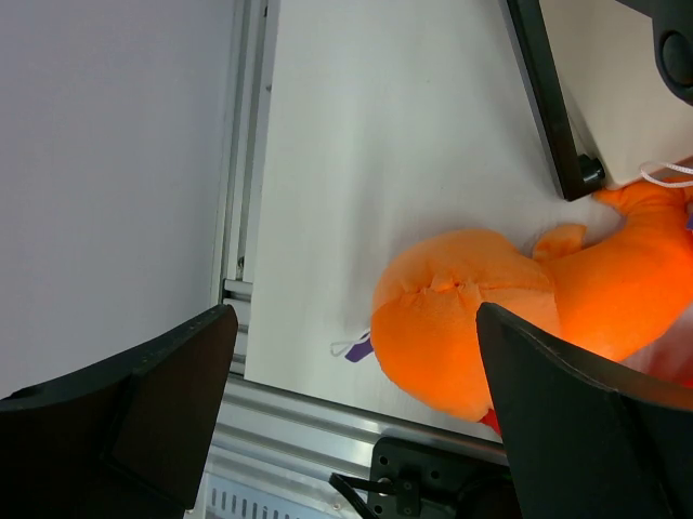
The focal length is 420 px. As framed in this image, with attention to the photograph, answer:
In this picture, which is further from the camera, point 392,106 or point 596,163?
point 392,106

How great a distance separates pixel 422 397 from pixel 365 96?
232 millimetres

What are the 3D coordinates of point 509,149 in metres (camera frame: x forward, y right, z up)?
(0.301, 0.112, 0.079)

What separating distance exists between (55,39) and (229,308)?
10.12 inches

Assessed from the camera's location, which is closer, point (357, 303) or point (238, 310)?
point (357, 303)

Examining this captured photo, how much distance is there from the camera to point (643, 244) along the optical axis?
0.772ft

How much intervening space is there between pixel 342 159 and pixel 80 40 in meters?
0.201

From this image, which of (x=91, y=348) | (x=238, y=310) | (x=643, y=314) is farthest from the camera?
(x=238, y=310)

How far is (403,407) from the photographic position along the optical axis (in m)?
0.333

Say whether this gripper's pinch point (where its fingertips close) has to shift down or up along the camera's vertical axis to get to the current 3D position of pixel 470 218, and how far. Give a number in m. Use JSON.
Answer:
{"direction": "up", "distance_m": 0.050}

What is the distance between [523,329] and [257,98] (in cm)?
35.5

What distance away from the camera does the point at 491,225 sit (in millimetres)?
307

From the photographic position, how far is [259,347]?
0.377 metres

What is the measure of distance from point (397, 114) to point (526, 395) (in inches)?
10.52

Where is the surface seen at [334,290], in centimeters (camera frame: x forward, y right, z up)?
(35.1, -1.5, -2.5)

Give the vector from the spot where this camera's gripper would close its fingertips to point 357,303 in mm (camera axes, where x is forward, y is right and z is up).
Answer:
(195, 4, -16)

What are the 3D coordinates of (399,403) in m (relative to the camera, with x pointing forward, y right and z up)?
(0.334, 0.037, -0.114)

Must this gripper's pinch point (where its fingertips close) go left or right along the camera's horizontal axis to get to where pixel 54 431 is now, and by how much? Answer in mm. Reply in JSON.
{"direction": "left", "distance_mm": 45}

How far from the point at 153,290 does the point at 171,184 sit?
98mm

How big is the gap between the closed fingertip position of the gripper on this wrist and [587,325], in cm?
14.4

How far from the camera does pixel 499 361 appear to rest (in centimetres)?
12.6

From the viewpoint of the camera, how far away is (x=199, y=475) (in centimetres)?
11.8

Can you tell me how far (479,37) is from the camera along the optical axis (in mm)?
306

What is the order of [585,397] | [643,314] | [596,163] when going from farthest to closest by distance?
1. [596,163]
2. [643,314]
3. [585,397]

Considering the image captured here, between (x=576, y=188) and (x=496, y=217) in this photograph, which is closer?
(x=576, y=188)

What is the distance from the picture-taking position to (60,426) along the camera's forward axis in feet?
0.207

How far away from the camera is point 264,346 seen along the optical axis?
37.5 cm
